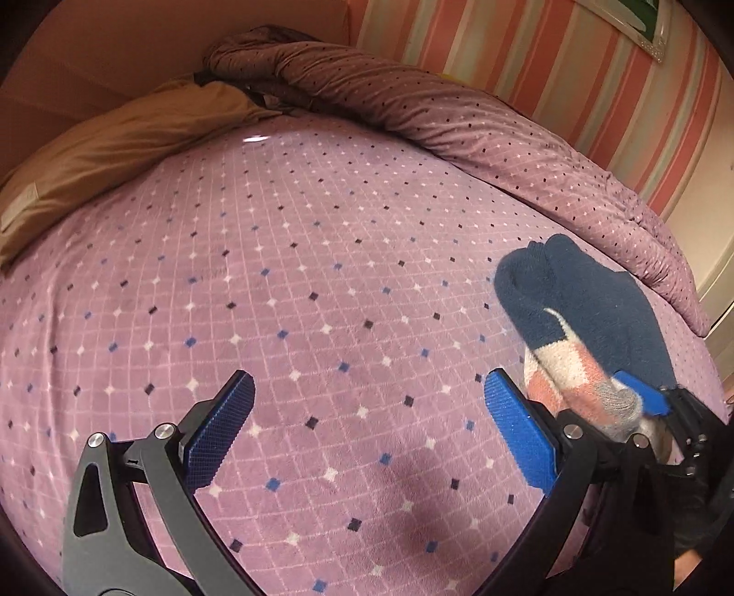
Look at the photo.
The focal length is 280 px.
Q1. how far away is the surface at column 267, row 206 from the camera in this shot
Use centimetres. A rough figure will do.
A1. Estimated at 32 cm.

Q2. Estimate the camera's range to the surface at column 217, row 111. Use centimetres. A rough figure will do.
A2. The depth is 45 cm.

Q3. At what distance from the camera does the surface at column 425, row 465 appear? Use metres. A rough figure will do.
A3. 0.16 m, roughly.

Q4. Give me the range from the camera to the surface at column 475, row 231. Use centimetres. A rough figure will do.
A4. It's about 40 cm away.

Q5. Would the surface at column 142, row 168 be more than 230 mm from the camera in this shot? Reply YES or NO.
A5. YES.

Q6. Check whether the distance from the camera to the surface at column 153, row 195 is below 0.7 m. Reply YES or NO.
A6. YES.

